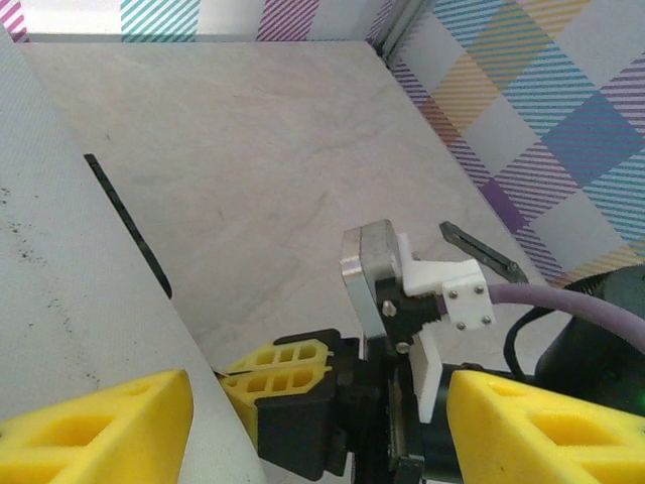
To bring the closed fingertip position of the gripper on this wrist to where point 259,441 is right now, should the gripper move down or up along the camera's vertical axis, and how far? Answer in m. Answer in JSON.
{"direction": "down", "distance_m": 0.060}

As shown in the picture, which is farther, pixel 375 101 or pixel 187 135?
pixel 375 101

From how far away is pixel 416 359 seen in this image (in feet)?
0.569

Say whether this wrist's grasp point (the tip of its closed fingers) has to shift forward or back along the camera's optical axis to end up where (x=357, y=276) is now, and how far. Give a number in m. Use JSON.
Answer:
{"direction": "forward", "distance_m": 0.062}

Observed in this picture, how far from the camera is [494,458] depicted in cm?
7.1

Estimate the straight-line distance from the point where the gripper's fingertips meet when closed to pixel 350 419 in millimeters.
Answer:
102

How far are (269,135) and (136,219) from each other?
0.181m

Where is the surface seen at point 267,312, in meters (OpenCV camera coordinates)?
(-0.043, 0.060, 0.348)

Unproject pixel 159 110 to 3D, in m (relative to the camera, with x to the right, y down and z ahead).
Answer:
(-0.162, -0.137, 0.407)

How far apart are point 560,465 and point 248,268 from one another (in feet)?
1.052

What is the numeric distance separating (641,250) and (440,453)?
0.477m

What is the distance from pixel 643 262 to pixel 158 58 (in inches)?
24.96

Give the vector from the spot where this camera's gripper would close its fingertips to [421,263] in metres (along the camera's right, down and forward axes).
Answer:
(0.041, -0.027, 0.064)

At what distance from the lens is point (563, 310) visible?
133mm

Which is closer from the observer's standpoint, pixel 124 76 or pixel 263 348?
pixel 263 348

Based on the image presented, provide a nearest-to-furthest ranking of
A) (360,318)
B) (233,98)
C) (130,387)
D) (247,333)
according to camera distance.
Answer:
(130,387) → (360,318) → (247,333) → (233,98)

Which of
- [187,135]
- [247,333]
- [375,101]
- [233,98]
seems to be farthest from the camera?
[375,101]

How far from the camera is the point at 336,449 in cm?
19.0

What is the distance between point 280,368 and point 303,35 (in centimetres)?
52.7

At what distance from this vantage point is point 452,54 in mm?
609

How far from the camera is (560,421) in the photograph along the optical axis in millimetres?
70

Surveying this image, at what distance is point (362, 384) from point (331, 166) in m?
0.325

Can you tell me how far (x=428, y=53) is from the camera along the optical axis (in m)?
0.640

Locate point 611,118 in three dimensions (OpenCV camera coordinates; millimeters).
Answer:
(358, -152, 476)

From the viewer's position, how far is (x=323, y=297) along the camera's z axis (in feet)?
1.234

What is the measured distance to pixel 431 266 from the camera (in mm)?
153

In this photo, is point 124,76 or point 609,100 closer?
point 124,76
